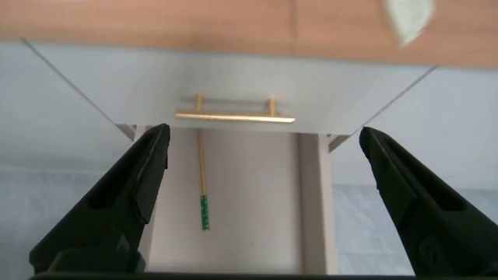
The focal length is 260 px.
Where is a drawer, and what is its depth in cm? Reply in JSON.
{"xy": [142, 82], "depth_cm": 28.8}
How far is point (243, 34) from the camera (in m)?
0.217
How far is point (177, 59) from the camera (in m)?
0.247
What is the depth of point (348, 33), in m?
0.226
